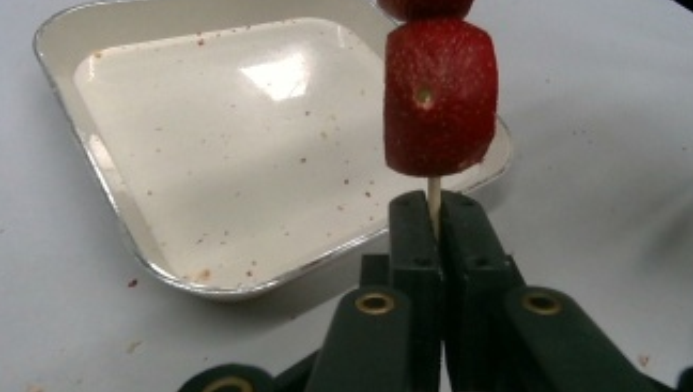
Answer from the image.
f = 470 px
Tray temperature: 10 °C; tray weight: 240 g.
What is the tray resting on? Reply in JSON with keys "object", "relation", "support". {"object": "tray", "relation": "on", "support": "table surface"}
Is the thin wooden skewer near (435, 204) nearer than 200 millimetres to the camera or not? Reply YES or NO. YES
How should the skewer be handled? Grip gently; it's thin and may snap.
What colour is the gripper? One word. Black
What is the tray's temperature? The tray's temperature is 10 °C.
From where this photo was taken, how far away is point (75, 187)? 162 millimetres
